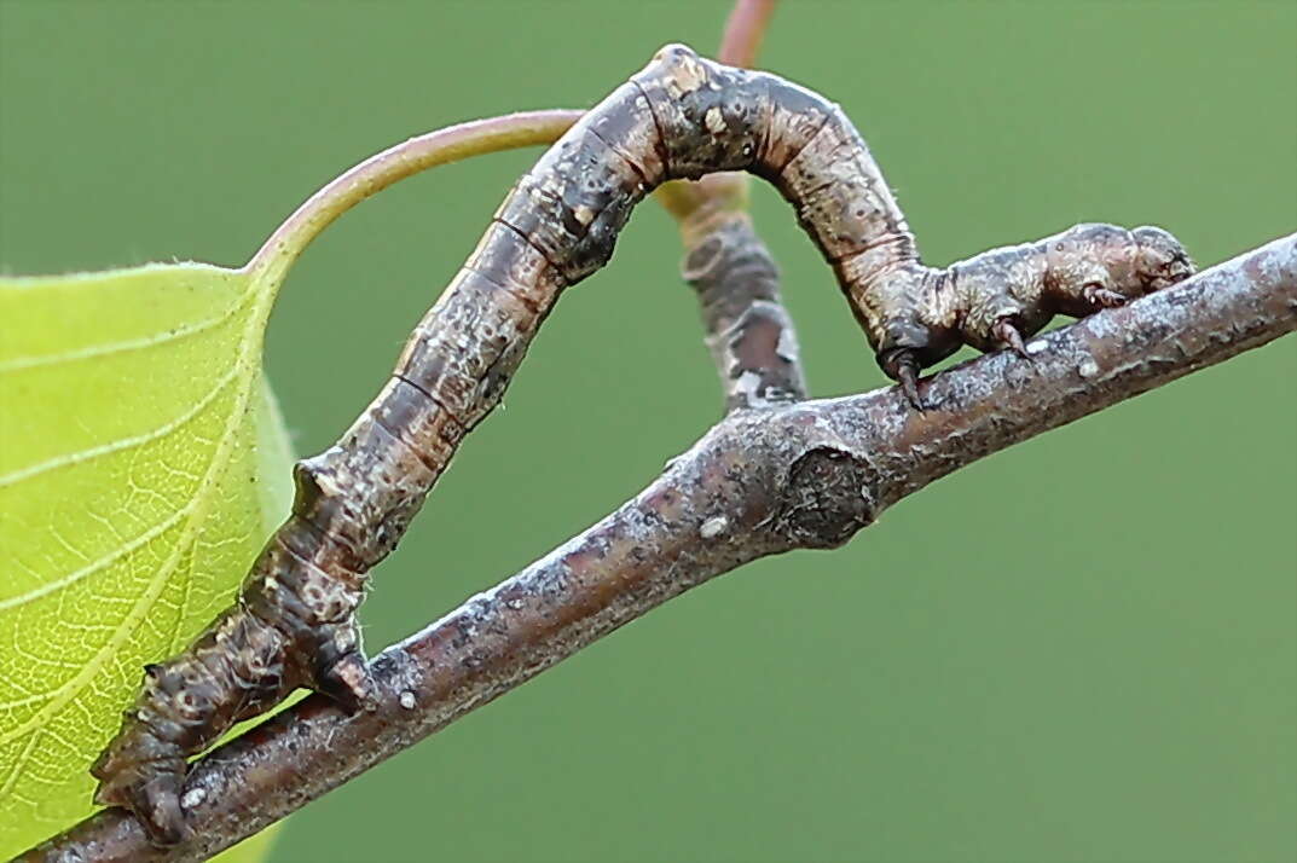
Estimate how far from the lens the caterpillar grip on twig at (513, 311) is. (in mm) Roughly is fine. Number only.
67
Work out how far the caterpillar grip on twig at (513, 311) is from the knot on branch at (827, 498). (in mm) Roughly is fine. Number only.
11
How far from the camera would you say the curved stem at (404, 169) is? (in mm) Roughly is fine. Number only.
64
